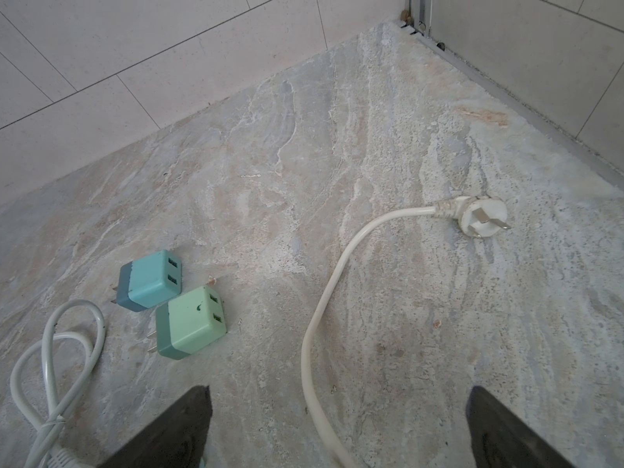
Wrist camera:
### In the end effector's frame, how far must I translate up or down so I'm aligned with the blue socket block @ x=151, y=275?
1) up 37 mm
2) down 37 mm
2

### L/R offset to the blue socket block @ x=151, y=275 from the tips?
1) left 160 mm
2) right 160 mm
1

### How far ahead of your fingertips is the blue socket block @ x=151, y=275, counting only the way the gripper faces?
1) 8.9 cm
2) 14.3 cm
2

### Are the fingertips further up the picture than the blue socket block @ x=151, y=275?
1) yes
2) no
2

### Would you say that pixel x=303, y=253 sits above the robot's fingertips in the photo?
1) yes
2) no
1

